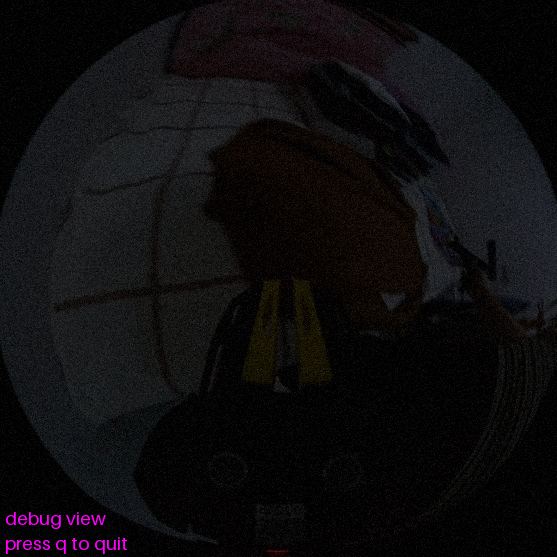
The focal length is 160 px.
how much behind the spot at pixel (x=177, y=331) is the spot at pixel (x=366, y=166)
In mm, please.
Approx. 185 millimetres.
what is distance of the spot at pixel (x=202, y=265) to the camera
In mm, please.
Approx. 227 millimetres.
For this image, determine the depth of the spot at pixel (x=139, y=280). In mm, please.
Approx. 183 millimetres.
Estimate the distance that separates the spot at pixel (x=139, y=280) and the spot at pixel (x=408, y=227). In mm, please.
Approx. 717 millimetres.
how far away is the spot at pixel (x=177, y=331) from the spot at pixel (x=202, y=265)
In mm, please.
Approx. 105 millimetres.
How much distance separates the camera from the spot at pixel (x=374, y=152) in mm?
Approx. 458 millimetres.
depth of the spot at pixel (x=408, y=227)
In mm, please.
Approx. 432 millimetres.
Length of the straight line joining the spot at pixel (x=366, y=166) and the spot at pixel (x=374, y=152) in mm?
Approx. 213 millimetres.
